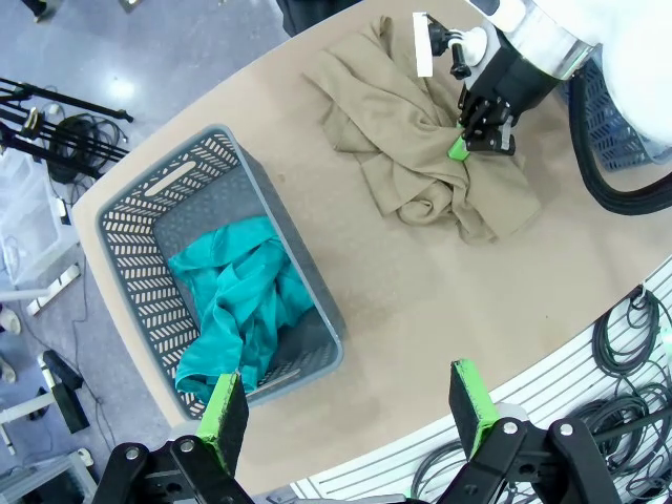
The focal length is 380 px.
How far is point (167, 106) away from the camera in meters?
1.486

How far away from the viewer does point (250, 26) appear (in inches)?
56.30

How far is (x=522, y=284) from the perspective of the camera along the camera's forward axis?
47.6cm

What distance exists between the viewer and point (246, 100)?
0.526 metres

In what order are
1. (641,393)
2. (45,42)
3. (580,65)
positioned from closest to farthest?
1. (580,65)
2. (641,393)
3. (45,42)

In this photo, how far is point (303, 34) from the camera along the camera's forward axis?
51.2 cm

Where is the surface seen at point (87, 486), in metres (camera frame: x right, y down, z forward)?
(-1.305, 1.230, 1.416)

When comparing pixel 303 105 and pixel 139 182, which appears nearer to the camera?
pixel 139 182

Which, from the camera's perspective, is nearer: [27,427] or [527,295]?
[527,295]

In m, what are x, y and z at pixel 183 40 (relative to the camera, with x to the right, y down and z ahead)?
(-0.708, -0.996, 1.479)

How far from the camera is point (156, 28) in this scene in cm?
150.3

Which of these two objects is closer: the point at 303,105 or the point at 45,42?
the point at 303,105

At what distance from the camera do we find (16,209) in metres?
1.492

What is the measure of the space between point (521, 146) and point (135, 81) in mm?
1736

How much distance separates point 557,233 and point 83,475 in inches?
88.71

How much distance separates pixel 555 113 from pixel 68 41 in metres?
2.468

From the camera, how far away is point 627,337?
57.4 cm

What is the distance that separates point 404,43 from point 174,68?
140.2 centimetres

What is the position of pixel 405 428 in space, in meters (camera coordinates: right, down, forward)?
(0.102, 0.251, 0.499)

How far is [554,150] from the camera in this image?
46.5 cm

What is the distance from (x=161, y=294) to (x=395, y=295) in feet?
1.056

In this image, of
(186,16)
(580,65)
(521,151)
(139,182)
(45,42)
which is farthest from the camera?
(45,42)

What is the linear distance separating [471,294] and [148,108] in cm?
161.8
